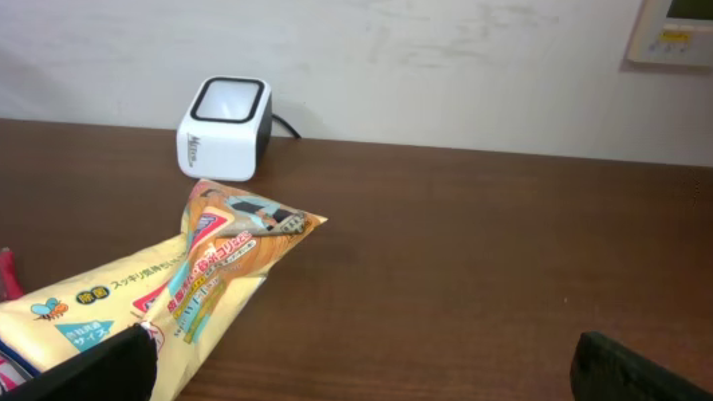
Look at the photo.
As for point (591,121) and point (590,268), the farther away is point (591,121).
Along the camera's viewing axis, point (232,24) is 56.0 cm out.
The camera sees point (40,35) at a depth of 57.7 cm.
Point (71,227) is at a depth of 41.3 cm.
